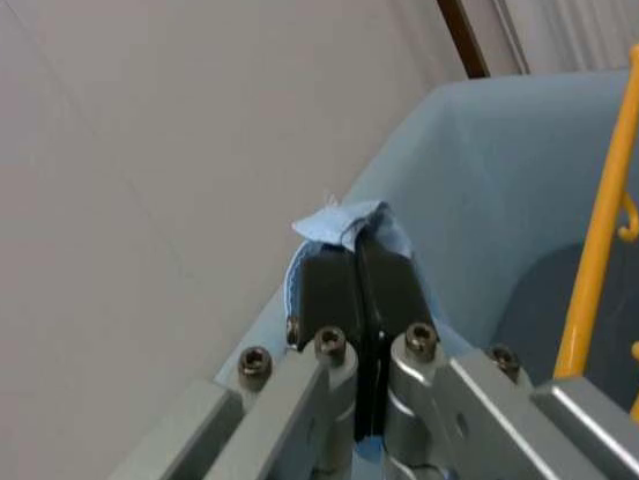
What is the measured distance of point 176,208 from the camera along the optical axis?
1.986ft

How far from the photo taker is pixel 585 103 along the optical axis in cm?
66.4

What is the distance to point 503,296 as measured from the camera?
857 millimetres

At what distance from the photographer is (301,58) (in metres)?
0.771

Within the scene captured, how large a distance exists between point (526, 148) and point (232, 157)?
1.900 feet

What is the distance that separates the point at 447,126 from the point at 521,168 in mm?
163

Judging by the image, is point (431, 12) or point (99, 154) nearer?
point (99, 154)

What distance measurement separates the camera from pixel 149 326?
1.861 ft

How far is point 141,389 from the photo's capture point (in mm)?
548

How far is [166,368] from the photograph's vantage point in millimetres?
576

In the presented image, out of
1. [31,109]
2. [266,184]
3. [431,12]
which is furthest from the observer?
[431,12]

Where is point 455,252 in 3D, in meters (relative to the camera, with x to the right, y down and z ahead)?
(0.290, 0.021, 0.807)

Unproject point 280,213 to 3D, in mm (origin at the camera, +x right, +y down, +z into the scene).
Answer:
(-78, -37, 717)

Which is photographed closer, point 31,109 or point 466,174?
point 31,109

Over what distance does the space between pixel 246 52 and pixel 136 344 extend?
43.2 cm

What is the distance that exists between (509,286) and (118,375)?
2.623 feet

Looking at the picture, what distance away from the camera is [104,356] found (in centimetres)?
52.4

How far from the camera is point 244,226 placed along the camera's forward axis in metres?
0.673

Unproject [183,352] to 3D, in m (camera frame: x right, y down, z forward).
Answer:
(-0.222, 0.136, 0.593)

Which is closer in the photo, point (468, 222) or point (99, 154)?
point (99, 154)

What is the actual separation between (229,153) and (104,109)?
200 mm

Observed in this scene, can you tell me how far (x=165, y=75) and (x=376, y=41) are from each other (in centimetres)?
50.1

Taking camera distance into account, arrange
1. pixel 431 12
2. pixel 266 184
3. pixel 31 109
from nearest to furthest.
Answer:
1. pixel 31 109
2. pixel 266 184
3. pixel 431 12
